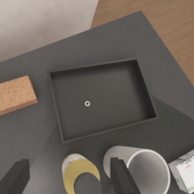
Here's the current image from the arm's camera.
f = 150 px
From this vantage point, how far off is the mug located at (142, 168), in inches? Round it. about 11 inches
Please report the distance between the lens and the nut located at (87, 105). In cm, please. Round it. about 32 centimeters
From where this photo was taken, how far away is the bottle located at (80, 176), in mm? about 169 millimeters
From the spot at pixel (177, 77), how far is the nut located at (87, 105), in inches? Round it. about 10 inches
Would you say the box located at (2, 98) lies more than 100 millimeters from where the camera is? yes
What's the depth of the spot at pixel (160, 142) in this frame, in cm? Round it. about 35 centimeters
